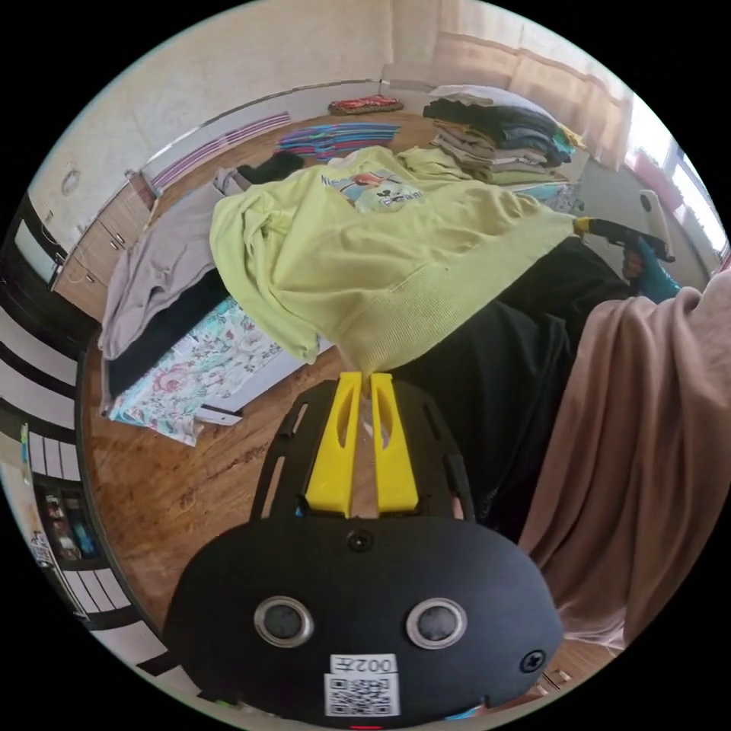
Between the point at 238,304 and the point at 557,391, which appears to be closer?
the point at 557,391

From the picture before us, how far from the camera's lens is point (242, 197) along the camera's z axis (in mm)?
323

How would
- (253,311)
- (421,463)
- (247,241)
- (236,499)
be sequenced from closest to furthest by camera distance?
(421,463) < (247,241) < (253,311) < (236,499)

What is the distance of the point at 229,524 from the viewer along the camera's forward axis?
0.744m

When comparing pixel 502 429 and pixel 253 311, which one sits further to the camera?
pixel 253 311

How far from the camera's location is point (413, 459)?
0.073 meters

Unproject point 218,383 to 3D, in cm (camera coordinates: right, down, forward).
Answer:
(-44.5, 3.3, 54.4)

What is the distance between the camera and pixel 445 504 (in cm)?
5.8

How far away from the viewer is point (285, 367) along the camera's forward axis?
2.603 ft

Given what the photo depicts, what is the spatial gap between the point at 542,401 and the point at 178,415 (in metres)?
0.877

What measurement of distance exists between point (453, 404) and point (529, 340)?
0.316 ft

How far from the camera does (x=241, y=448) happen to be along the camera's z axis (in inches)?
33.75

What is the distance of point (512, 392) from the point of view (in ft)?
0.492

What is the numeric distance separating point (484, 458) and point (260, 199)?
570 mm

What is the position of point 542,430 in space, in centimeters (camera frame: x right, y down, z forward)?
(13.6, 4.6, 13.2)

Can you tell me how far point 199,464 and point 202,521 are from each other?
309 millimetres

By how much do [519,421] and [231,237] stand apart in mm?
507

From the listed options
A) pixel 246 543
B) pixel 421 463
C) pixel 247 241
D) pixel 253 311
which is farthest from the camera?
pixel 253 311

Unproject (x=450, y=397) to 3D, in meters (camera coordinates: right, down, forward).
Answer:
(0.067, 0.020, 0.169)

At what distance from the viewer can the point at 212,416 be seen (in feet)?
2.366

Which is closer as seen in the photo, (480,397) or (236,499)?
(480,397)

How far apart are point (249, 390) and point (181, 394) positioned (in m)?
0.298

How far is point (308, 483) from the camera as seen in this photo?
0.213 feet
